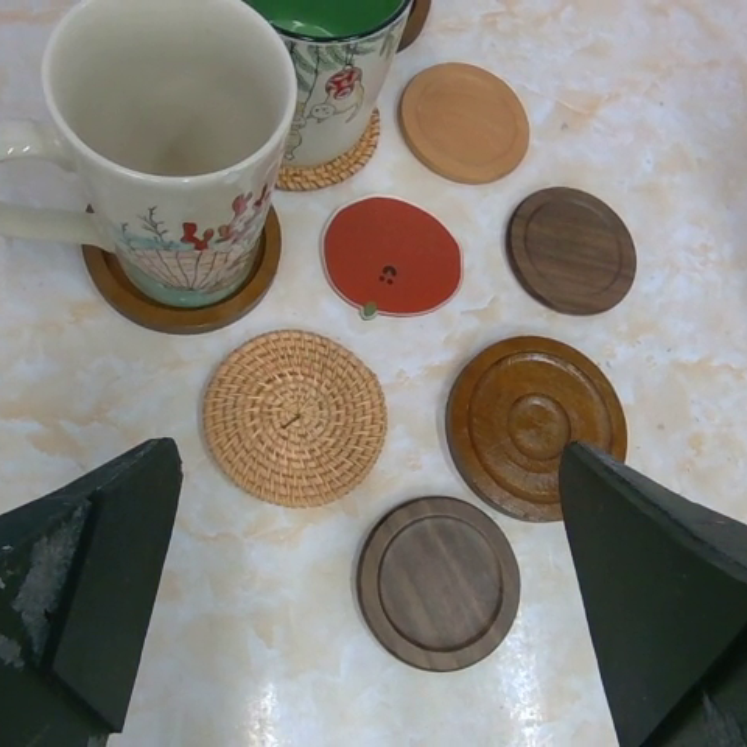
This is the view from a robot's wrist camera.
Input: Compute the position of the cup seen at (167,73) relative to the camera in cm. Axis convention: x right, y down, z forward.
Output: -8.6, -13.0, 29.1
